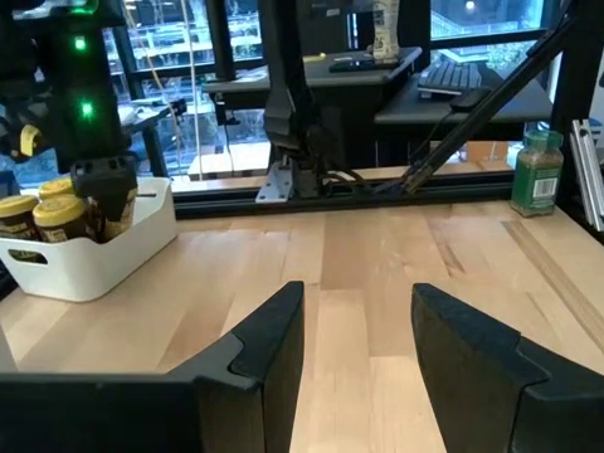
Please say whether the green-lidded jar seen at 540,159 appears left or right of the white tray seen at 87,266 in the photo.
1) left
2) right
2
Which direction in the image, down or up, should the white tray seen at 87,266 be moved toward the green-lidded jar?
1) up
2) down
1
